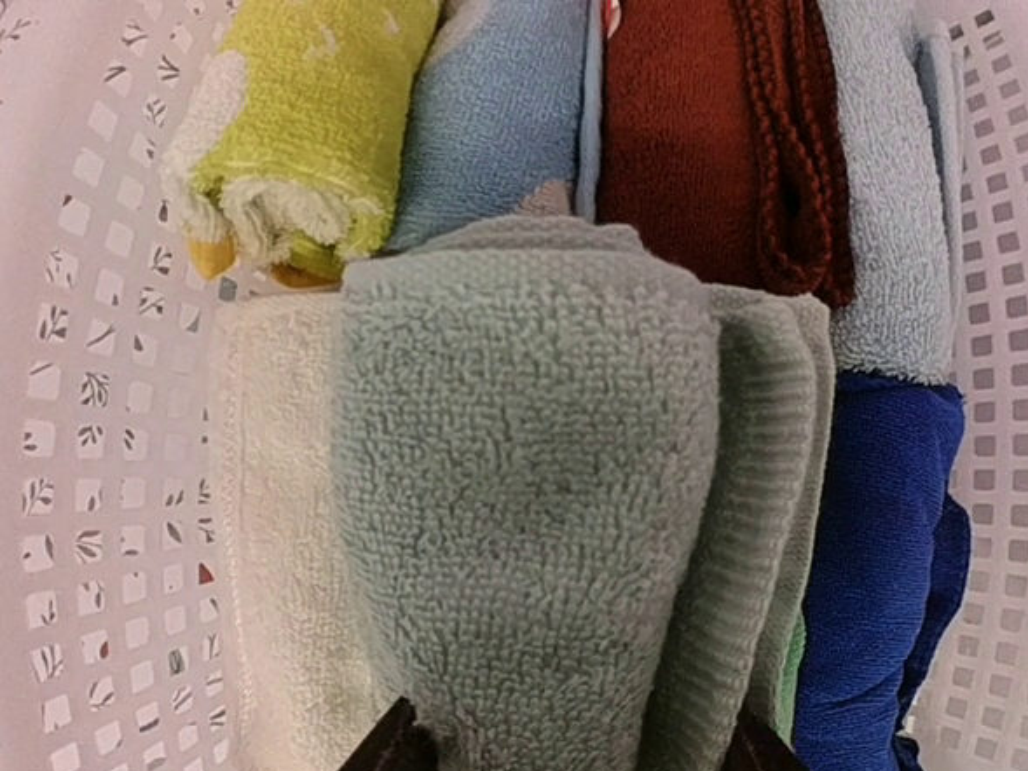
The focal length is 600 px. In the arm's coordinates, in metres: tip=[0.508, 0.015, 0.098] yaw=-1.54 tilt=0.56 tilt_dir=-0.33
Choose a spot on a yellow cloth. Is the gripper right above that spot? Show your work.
Yellow cloth: at (281, 161)
Going straight down, the gripper lands at: (569, 718)
Gap right in the picture ≈ -0.051 m
Gap up in the picture ≈ 0.099 m
Picture right, in the arm's axes = (cos(yaw), sin(yaw)) = (cos(-1.54), sin(-1.54)) = (0.031, -1.000)
Picture up, in the arm's axes = (-sin(yaw), cos(yaw)) = (1.000, 0.031)
Move = gap right × picture right + gap up × picture up = -0.051 × (0.031, -1.000) + 0.099 × (1.000, 0.031) = (0.097, 0.054) m
New position = tip + move = (0.508, 0.015) + (0.097, 0.054) = (0.605, 0.069) m
Length of the move = √(0.097² + 0.054²) = 0.111 m
Lined up (within 0.02 m)? 0.111 ≥ 0.02, so no
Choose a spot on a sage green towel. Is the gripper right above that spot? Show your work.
Sage green towel: at (526, 405)
Going straight down, the gripper lands at: (569, 718)
Gap right in the picture ≈ -0.010 m
Gap up in the picture ≈ 0.051 m
Picture right, in the arm's axes = (cos(yaw), sin(yaw)) = (cos(-1.54), sin(-1.54)) = (0.031, -1.000)
Picture up, in the arm's axes = (-sin(yaw), cos(yaw)) = (1.000, 0.031)
Move = gap right × picture right + gap up × picture up = -0.010 × (0.031, -1.000) + 0.051 × (1.000, 0.031) = (0.051, 0.012) m
New position = tip + move = (0.508, 0.015) + (0.051, 0.012) = (0.559, 0.027) m
Length of the move = √(0.051² + 0.012²) = 0.052 m
Lined up (within 0.02 m)? 0.052 ≥ 0.02, so no
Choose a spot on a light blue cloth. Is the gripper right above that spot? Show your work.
Light blue cloth: at (494, 126)
Going straight down, the gripper lands at: (569, 718)
Gap right in the picture ≈ -0.009 m
Gap up in the picture ≈ 0.120 m
Picture right, in the arm's axes = (cos(yaw), sin(yaw)) = (cos(-1.54), sin(-1.54)) = (0.031, -1.000)
Picture up, in the arm's axes = (-sin(yaw), cos(yaw)) = (1.000, 0.031)
Move = gap right × picture right + gap up × picture up = -0.009 × (0.031, -1.000) + 0.120 × (1.000, 0.031) = (0.120, 0.013) m
New position = tip + move = (0.508, 0.015) + (0.120, 0.013) = (0.628, 0.028) m
Length of the move = √(0.120² + 0.013²) = 0.121 m
Lined up (within 0.02 m)? 0.121 ≥ 0.02, so no
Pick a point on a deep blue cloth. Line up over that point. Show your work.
Deep blue cloth: at (885, 585)
Going straight down, the gripper lands at: (569, 718)
Gap right in the picture ≈ 0.084 m
Gap up in the picture ≈ 0.011 m
Picture right, in the arm's axes = (cos(yaw), sin(yaw)) = (cos(-1.54), sin(-1.54)) = (0.031, -1.000)
Picture up, in the arm's axes = (-sin(yaw), cos(yaw)) = (1.000, 0.031)
Move = gap right × picture right + gap up × picture up = 0.084 × (0.031, -1.000) + 0.011 × (1.000, 0.031) = (0.014, -0.084) m
New position = tip + move = (0.508, 0.015) + (0.014, -0.084) = (0.522, -0.069) m
Length of the move = √(0.014² + (-0.084)²) = 0.085 m
Lined up before the move (within 0.02 m)? 0.085 ≥ 0.02, so no
